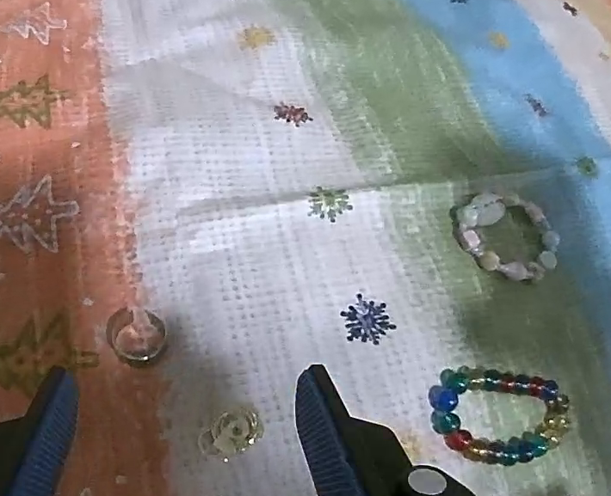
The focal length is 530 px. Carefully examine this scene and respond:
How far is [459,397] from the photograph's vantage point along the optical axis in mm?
218

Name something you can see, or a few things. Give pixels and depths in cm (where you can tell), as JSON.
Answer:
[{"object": "cloth", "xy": [263, 44], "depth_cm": 29.4}, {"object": "silver ring", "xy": [136, 335]}, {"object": "multicoloured bead bracelet", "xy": [499, 415]}, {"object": "pale stone bracelet", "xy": [505, 235]}]

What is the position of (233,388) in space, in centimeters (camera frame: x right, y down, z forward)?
(-2.6, 5.3, 19.4)

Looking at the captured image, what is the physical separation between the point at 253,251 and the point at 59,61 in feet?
0.493

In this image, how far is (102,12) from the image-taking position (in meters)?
0.276

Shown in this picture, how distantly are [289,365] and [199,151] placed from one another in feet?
0.356

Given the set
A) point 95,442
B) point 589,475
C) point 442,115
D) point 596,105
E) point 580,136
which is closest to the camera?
point 95,442

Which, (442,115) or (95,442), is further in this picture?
(442,115)

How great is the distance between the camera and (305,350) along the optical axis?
0.688 ft

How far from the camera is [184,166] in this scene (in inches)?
9.30

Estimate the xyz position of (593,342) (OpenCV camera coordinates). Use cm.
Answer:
(16.0, 4.9, 25.5)

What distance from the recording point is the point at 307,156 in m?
0.259

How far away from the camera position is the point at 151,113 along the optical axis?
0.247 metres

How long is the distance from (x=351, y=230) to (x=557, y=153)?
174 millimetres

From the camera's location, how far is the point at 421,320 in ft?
0.756

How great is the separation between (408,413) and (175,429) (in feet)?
0.306

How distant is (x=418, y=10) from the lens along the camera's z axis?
1.174ft

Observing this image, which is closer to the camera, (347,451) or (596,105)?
(347,451)
